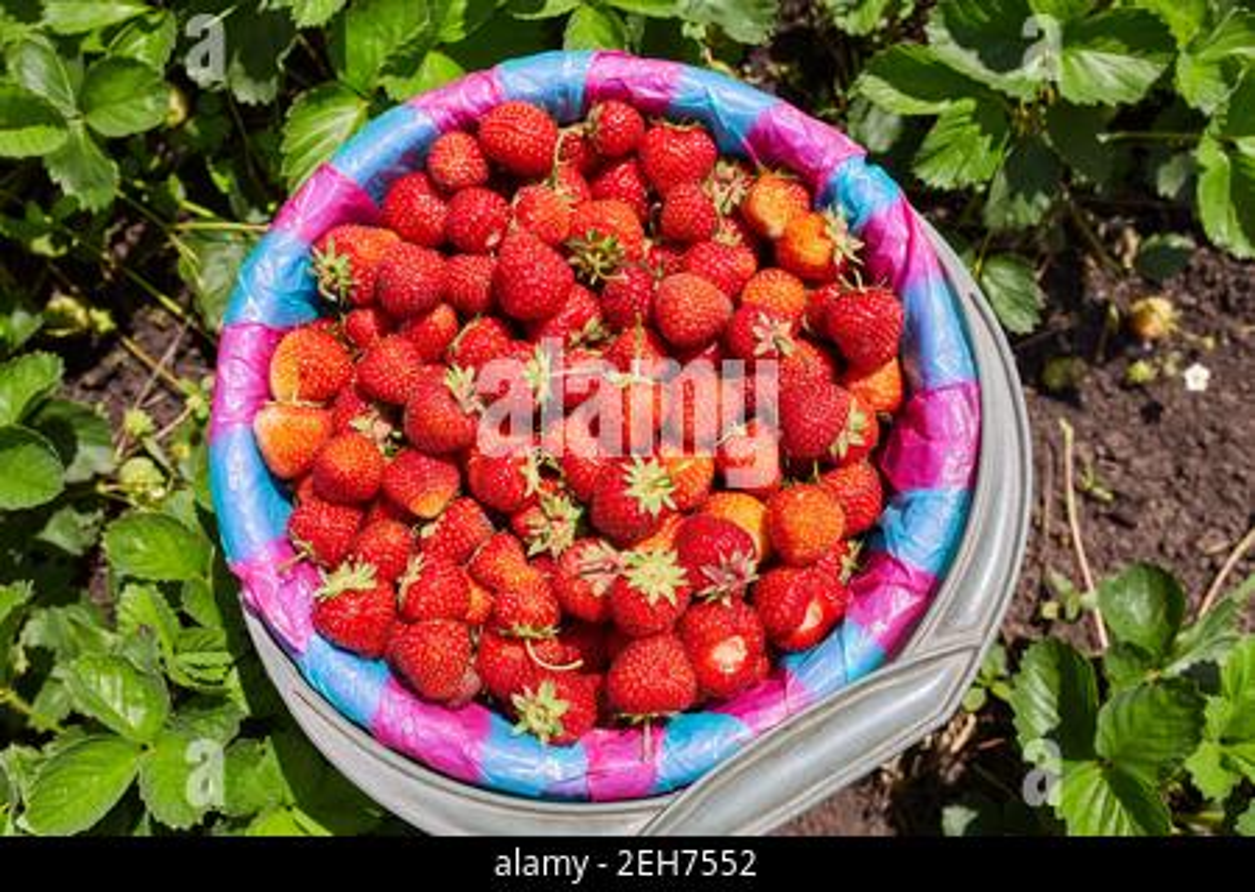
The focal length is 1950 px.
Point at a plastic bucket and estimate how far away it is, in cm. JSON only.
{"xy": [746, 751], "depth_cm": 65.7}
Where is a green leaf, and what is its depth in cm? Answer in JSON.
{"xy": [79, 784], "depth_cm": 73.6}
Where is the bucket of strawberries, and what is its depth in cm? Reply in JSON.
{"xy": [609, 444], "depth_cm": 69.6}
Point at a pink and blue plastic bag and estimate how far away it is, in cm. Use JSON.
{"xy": [907, 450], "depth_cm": 71.1}
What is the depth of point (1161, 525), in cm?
85.5
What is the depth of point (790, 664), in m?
0.699
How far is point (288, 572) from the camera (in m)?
0.710
